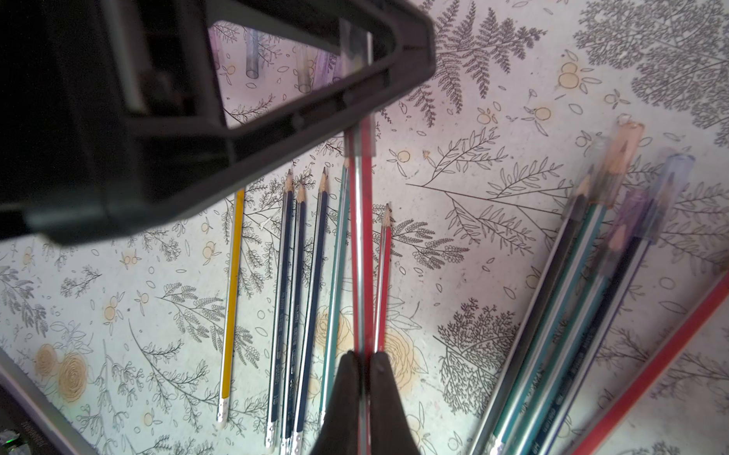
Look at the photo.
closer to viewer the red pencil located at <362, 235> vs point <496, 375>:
red pencil located at <362, 235>
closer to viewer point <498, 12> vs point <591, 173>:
point <591, 173>
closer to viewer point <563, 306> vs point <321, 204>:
point <563, 306>
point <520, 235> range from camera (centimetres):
16
